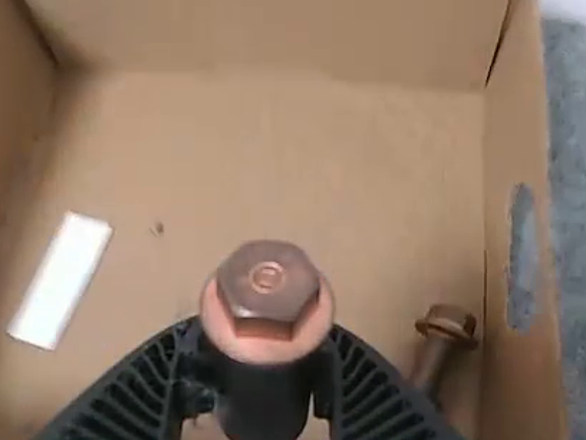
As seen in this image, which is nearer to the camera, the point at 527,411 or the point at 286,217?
the point at 527,411

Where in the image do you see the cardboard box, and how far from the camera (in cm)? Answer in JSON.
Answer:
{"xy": [257, 156], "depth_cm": 25.7}

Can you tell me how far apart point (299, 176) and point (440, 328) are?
0.08m

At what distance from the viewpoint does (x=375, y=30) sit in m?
0.24

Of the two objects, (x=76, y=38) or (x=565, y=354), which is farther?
(x=76, y=38)

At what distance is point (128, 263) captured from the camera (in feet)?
0.79

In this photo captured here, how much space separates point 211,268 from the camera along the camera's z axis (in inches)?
9.40

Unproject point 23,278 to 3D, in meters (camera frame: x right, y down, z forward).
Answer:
(-0.099, 0.021, 0.240)

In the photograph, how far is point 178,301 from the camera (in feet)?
0.77

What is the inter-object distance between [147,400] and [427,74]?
19.4 centimetres

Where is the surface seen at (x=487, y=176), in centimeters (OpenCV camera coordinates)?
(7.2, -1.6, 24.4)

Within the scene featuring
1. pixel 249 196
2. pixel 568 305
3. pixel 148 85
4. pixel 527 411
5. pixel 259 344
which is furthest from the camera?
pixel 148 85

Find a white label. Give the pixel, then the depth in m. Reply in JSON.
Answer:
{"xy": [59, 281], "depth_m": 0.238}

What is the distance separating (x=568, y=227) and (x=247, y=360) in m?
0.17

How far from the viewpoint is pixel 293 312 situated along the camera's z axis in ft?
0.35

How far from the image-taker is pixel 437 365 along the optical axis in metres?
0.22

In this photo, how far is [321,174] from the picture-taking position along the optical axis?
0.25 m

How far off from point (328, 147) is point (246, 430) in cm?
15.3

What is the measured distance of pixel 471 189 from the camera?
0.25 m
